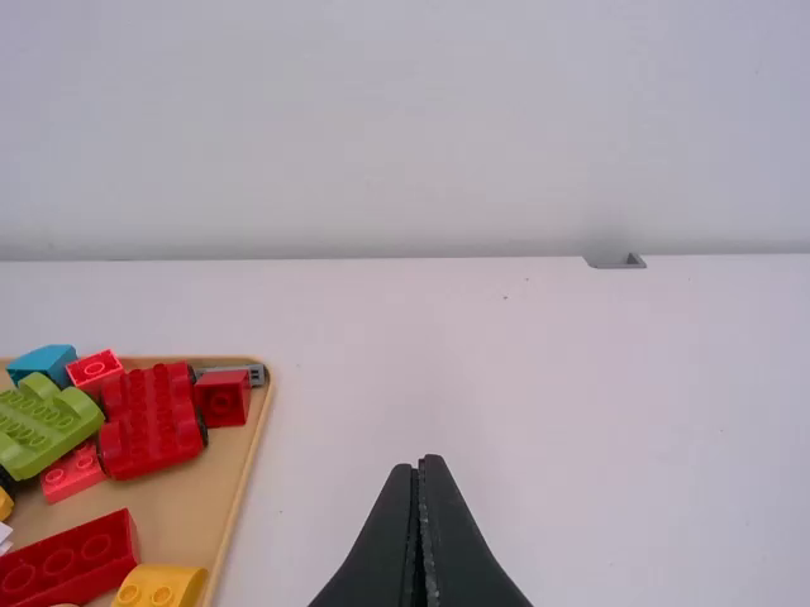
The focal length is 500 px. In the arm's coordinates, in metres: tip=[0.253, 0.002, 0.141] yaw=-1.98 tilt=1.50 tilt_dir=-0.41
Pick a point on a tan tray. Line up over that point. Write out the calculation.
Tan tray: pixel (184, 506)
Going straight down, the gripper lands: below the image
Gap right in the image ≈ -0.141 m
Gap up in the image ≈ 0.130 m
Image right, in the arm's axes = (cos(yaw), sin(yaw)) = (cos(-1.98), sin(-1.98)) = (-0.398, -0.917)
Image up, in the arm's axes = (-sin(yaw), cos(yaw)) = (0.917, -0.398)
Move = gap right × image right + gap up × image up = -0.141 × (-0.398, -0.917) + 0.130 × (0.917, -0.398) = (0.175, 0.078) m
Goal = tip + move = (0.253, 0.002) + (0.175, 0.078) = (0.428, 0.080) m
Length of the move = √(0.175² + 0.078²) = 0.192 m
Lined up before the move (within 0.02 m)? 0.192 ≥ 0.02, so no
